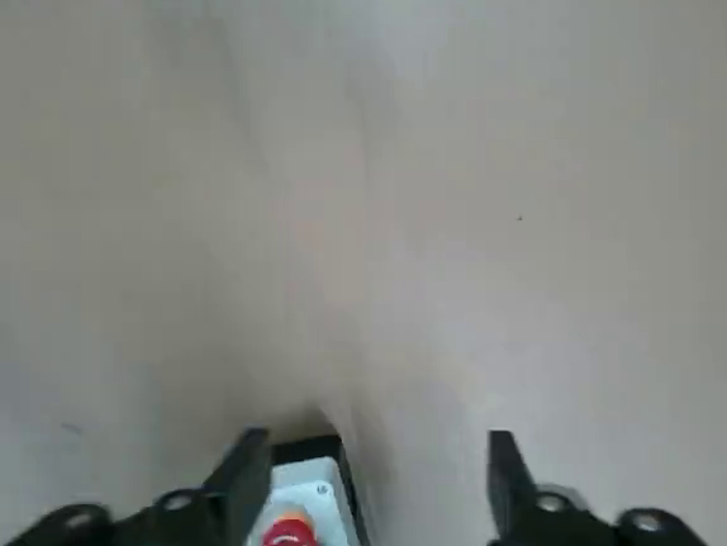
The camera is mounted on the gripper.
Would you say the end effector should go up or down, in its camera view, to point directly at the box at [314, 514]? down
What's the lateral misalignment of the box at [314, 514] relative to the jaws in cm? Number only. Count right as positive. -6.0
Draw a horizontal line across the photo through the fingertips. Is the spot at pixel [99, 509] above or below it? below
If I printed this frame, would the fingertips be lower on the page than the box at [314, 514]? no
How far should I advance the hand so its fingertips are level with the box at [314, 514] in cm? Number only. 17.4
